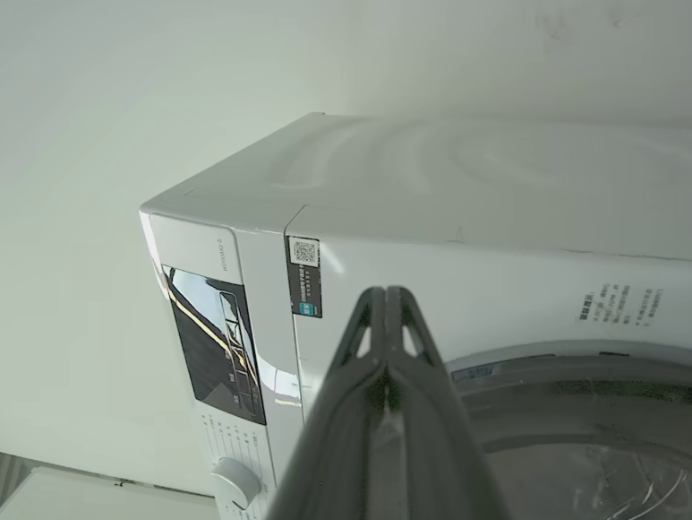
1. I want to know how far the point at (513, 98) is from the camera.
roughly 77.0 centimeters
2. Is the camera closer to the point at (282, 51) than to the point at (307, 368)? Reply YES or NO.
NO
3. Which is at a greater distance from the camera, the point at (131, 42) or the point at (46, 339)?
the point at (46, 339)
4. How far is the point at (680, 99) from me, looking through this camera?
roughly 70.2 centimeters
